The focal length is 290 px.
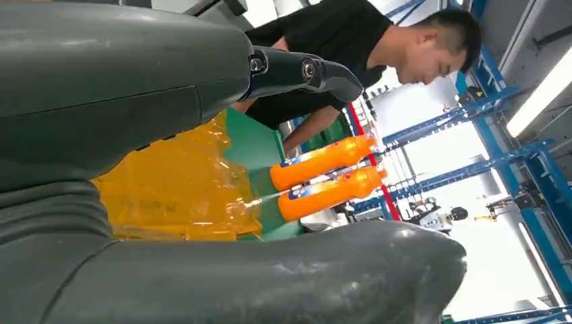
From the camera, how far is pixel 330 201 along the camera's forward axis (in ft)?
2.320

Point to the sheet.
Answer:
[175,190]

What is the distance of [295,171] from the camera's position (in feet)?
2.496
